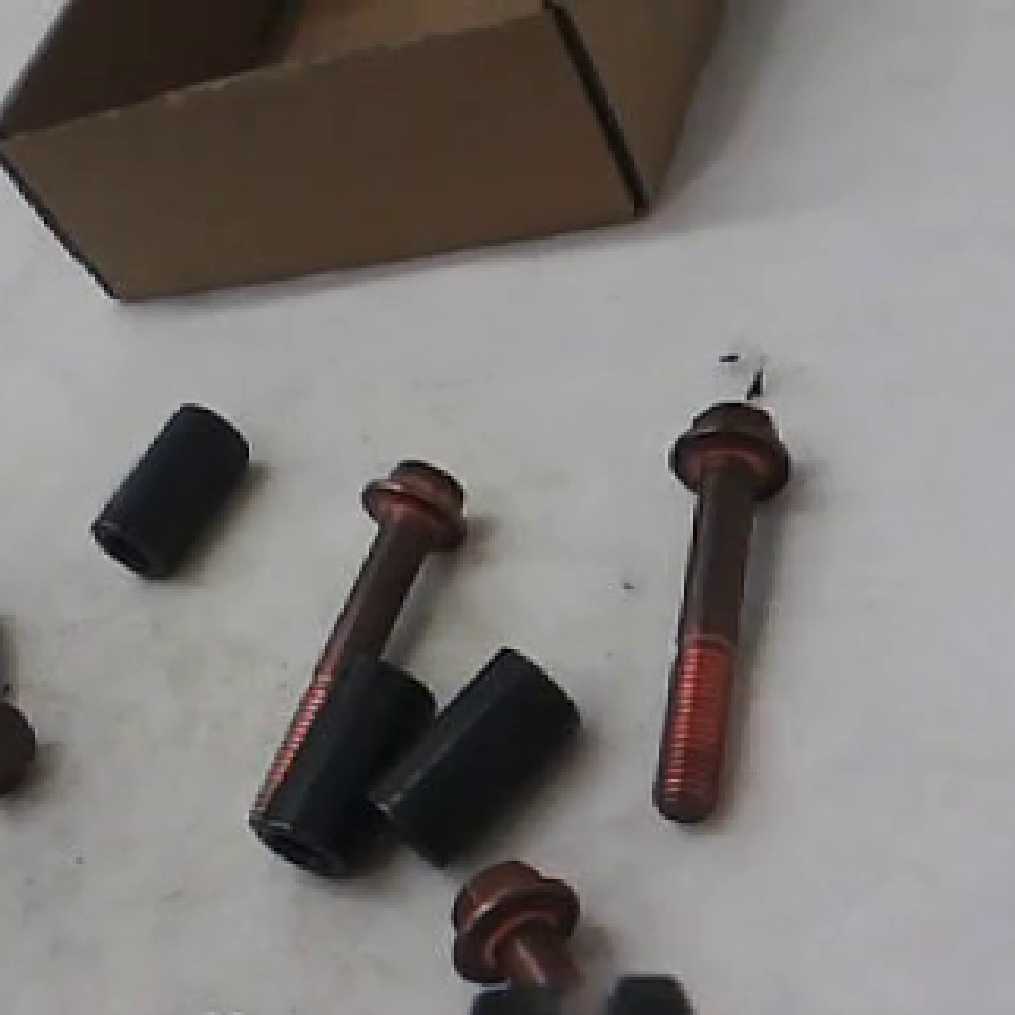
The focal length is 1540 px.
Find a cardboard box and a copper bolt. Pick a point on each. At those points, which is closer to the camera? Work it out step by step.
Cardboard box: at (203, 143), depth ~ 33.3 cm
Copper bolt: at (512, 915), depth ~ 22.7 cm
Compare the depths: 22.7 < 33.3
Answer: copper bolt
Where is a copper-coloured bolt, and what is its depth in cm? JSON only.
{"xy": [729, 458], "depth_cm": 26.6}
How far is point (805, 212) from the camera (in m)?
0.311
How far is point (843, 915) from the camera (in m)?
0.218
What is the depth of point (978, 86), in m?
0.313
